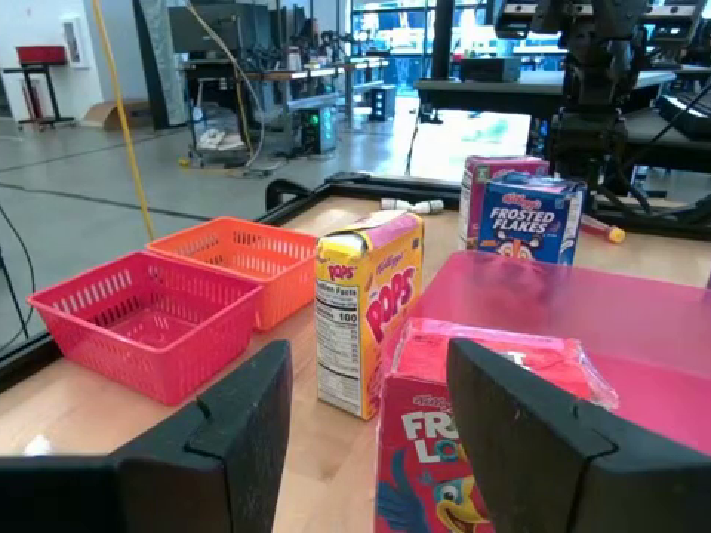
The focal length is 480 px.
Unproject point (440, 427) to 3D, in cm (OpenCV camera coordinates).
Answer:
(3.1, 5.8, 17.6)

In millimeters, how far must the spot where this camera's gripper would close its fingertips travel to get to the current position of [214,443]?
54

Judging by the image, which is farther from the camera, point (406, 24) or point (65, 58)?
point (65, 58)

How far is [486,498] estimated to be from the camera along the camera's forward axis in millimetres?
88

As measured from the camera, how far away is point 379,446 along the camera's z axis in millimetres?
189

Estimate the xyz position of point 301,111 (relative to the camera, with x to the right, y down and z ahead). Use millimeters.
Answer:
(-507, -1427, 4419)

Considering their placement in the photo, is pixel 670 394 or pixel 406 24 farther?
pixel 406 24

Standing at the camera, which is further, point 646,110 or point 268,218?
point 646,110

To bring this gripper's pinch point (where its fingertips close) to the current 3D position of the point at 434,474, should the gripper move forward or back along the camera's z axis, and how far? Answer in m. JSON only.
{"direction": "forward", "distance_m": 0.075}

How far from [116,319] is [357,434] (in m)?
0.244

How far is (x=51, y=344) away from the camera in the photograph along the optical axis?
0.362 m

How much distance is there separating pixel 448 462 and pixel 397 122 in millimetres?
5153

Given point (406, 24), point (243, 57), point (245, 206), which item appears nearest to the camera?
point (245, 206)

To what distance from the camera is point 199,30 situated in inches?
143.96

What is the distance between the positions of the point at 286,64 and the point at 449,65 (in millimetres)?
2953

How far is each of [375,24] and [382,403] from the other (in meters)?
4.685

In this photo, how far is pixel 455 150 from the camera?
11.082ft

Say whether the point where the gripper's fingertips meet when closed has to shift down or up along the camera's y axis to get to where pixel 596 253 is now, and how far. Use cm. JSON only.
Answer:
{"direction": "up", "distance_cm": 3.5}

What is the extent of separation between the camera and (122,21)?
457.1cm

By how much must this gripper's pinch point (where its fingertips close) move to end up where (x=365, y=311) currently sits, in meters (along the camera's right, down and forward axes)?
(0.003, 0.007, 0.177)

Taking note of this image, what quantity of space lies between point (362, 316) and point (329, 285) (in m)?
0.027

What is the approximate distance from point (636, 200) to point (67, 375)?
0.713 metres

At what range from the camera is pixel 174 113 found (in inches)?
190.60

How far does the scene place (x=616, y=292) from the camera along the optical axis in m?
0.376

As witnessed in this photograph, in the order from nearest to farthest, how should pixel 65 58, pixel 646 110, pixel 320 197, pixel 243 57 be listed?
pixel 320 197, pixel 646 110, pixel 243 57, pixel 65 58

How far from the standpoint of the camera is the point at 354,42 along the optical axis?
431.3 centimetres

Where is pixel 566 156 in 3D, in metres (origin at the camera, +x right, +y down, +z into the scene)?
(0.275, -0.145, 0.649)
